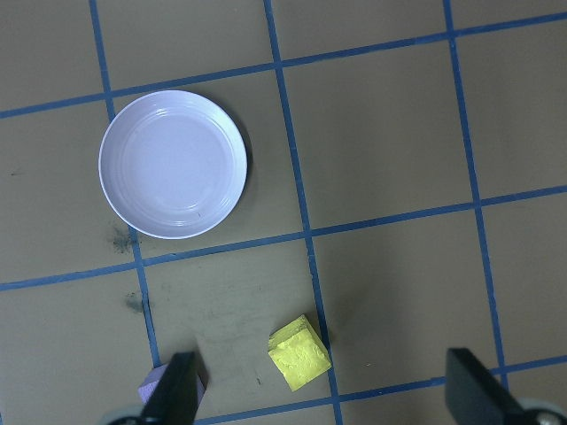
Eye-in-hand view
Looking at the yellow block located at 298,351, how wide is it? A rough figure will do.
6 centimeters

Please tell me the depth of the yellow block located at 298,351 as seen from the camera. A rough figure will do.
52 centimeters

